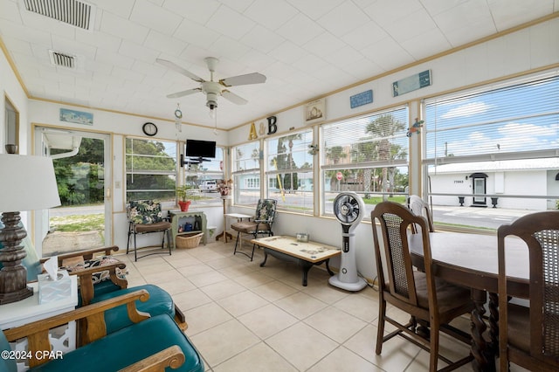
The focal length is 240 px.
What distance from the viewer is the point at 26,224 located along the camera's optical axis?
3.15 metres

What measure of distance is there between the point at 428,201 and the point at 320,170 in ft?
5.09

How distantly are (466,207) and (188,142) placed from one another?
15.8ft

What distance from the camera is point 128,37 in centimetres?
220

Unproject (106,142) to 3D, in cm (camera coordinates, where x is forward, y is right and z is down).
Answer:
(429, -316, -79)

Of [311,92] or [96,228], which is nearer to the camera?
[311,92]

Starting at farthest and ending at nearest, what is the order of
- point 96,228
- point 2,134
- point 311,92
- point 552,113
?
point 96,228, point 311,92, point 2,134, point 552,113

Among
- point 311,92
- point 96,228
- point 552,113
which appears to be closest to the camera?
point 552,113

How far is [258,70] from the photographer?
284cm

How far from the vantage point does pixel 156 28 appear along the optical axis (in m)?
2.07

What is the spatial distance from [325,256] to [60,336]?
245 cm

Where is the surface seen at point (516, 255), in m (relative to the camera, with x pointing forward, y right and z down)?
(1.42, 1.43, 0.42)

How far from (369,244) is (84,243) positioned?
4791 millimetres

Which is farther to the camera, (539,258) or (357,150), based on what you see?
(357,150)

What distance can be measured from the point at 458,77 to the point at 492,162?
92 centimetres

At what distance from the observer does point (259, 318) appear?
225 centimetres

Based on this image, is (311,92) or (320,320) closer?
(320,320)

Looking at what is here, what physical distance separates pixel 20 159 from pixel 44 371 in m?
1.03

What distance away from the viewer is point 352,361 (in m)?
1.69

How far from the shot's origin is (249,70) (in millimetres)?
2840

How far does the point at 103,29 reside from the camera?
207cm

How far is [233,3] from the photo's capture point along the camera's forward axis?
1.79 meters

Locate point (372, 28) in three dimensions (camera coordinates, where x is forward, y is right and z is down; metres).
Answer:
(2.08, 0.82, -1.39)
